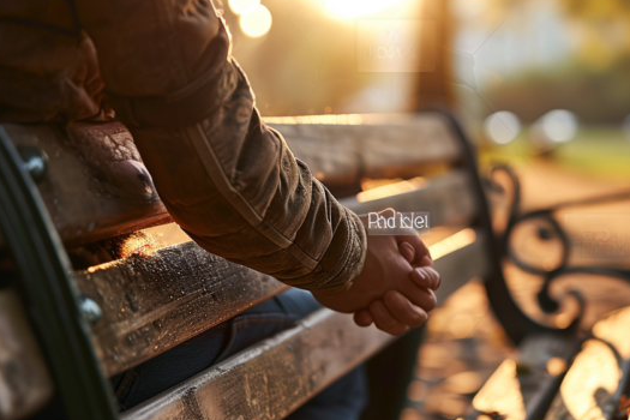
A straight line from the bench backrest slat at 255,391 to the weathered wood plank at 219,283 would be 0.13 metres long.
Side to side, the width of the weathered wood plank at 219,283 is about 0.08 metres.
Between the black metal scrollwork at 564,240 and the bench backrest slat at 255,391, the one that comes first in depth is the bench backrest slat.
